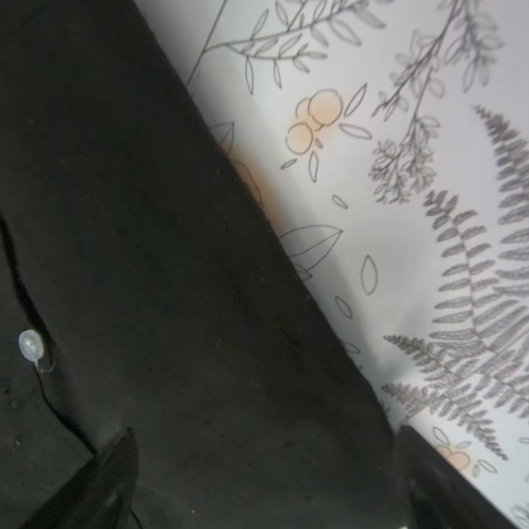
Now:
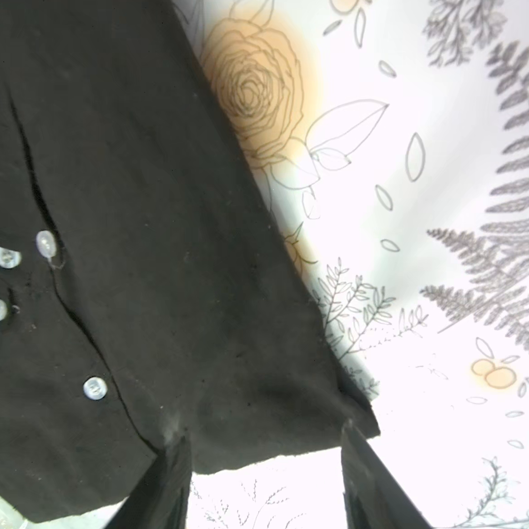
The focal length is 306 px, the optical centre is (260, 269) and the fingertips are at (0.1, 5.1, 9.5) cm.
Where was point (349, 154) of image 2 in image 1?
[309, 269]
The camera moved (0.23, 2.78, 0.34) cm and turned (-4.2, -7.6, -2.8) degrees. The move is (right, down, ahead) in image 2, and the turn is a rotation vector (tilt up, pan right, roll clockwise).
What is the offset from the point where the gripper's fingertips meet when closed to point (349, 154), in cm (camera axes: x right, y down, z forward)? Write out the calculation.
Same point in image 1: (309, 269)
Lens distortion: small, but non-square pixels can throw off triangulation
Estimated depth ≈ 9.8 cm
Right of the camera ≈ 2.8 cm
Down from the camera ≈ -3.4 cm
From the fingertips = (right, down, depth) - fingertips = (2.8, -3.4, 9.8) - (0.1, 5.1, 9.5) = (2.7, -8.5, 0.3) cm
If I closed now, would that point be between the fingertips? no
